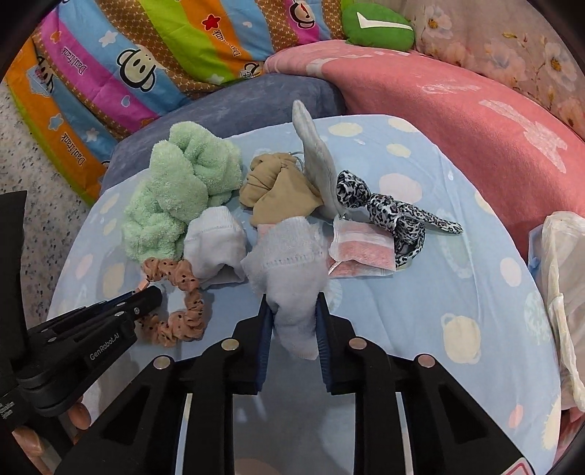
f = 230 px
Is distance camera to the surface at (371,290) smaller than 8 cm? Yes or no?
No
i need the depth for the surface at (160,311)
In cm, please.
Approximately 16.7 cm
The surface at (234,57) further away than the surface at (482,199)? Yes or no?
Yes
What's the z-distance of the surface at (166,85) from the camera? In cm, please.
Approximately 55.3 cm
How much distance separates the camera from the surface at (289,174)? In cm, please.
Approximately 18.7 cm
Where along the depth axis is the surface at (340,174), counting from the camera? In cm, please.
Approximately 16.0 cm
how far the surface at (371,290) from the surface at (340,174)
In cm, please.
Approximately 8.7 cm
Next, the distance between the surface at (482,199) and the surface at (289,174). In cm, please.
Approximately 21.1 cm
